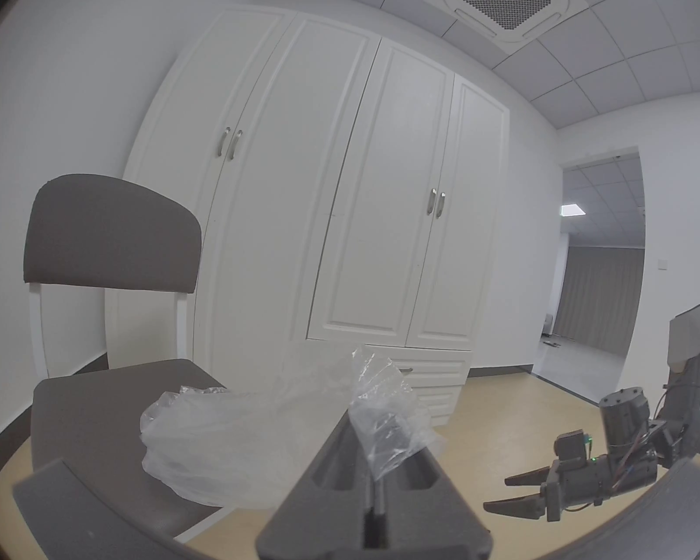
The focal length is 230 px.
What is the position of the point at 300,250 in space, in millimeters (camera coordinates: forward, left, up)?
(756, 166, 101)

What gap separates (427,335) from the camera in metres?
0.909

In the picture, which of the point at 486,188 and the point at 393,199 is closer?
the point at 393,199

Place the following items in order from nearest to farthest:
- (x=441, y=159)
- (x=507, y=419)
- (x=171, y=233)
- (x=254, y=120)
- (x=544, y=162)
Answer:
(x=171, y=233)
(x=254, y=120)
(x=441, y=159)
(x=507, y=419)
(x=544, y=162)

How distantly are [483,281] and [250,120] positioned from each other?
1155mm

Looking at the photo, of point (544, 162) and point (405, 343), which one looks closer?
point (405, 343)

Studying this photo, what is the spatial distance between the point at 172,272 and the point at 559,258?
7011mm

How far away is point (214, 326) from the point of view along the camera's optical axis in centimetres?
71.3

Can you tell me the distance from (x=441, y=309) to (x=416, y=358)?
23.7 cm

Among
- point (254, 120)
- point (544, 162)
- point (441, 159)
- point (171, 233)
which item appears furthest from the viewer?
point (544, 162)

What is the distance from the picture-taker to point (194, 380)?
390 millimetres

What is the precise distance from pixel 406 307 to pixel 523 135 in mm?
2224

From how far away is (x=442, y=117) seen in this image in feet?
2.694

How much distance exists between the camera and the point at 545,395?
1.365m

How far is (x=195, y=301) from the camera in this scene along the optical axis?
2.259 ft

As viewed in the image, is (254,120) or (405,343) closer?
(254,120)

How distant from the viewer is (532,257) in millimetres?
1740

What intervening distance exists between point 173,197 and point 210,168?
0.525 ft

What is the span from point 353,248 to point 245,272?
1.235 ft

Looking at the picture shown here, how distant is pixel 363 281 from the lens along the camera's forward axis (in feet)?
2.688

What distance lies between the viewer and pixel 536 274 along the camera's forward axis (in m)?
1.778

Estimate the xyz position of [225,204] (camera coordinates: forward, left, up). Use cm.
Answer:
(68.2, 41.2, 24.9)

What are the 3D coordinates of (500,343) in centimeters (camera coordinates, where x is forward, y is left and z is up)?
(174.0, -135.2, -57.2)
